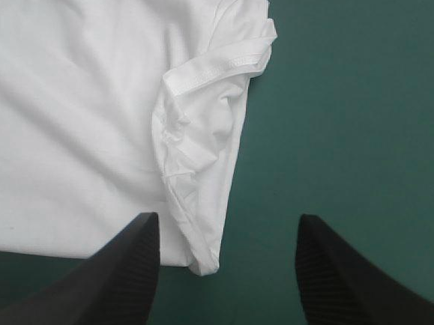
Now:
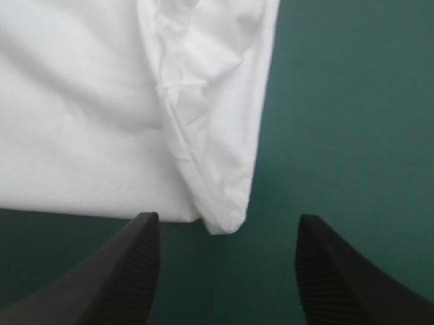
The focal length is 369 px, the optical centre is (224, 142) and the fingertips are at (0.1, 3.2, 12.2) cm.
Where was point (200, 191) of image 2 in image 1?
[195, 242]
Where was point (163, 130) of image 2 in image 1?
[167, 203]
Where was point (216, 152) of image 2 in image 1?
[200, 220]
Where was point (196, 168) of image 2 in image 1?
[192, 227]
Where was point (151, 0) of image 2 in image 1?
[161, 121]
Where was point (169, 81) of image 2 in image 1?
[170, 172]
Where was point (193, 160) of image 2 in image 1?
[189, 222]
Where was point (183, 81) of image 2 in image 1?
[179, 172]
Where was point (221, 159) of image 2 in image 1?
[203, 226]
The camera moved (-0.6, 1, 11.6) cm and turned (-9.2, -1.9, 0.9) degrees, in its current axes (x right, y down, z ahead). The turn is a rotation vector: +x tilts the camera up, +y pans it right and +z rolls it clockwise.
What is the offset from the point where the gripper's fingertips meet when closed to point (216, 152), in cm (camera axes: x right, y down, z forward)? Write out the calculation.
Same point in image 1: (200, 220)
Lens distortion: small
Without the rotation = (200, 220) rotated by (9.2, 1.9, -0.9) degrees = (213, 160)
Shift in y = 160 - 152 = 8 px, too small to triangulate
Depth by eye ≈ 21.6 cm
Right of the camera = (x - centre x) · depth / focal length = (216 - 224) · 21.6 / 369 = -0.5 cm
Down from the camera = (y - centre y) · depth / focal length = (152 - 142) · 21.6 / 369 = 0.6 cm
Offset = (right, down, depth) - fingertips = (-0.5, 0.6, 21.6) - (0.1, 3.2, 12.2) = (-0.6, -2.6, 9.4) cm
Between the fingers? no
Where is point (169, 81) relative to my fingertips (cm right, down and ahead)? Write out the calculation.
Same point in image 1: (170, 172)
Lens distortion: small
Without the rotation = (170, 172) rotated by (9.2, 1.9, -0.9) degrees = (182, 113)
Shift in y = 113 - 81 = 32 px
Pixels from centre = 113 - 142 = -29 px
Depth = (focal length · move down - pixels from centre · move ahead) / shift = (369 · 1 - (-29) · 11.6) / 32 = (369 - (-336.4)) / 32 = 705.4 / 32 = 22.0 cm
Right of the camera = (x - centre x) · depth / focal length = (169 - 224) · 22.0 / 369 = -3.3 cm
Down from the camera = (y - centre y) · depth / focal length = (81 - 142) · 22.0 / 369 = -3.6 cm
Offset = (right, down, depth) - fingertips = (-3.3, -3.6, 22.0) - (0.1, 3.2, 12.2) = (-3.4, -6.8, 9.8) cm
Between the fingers? no
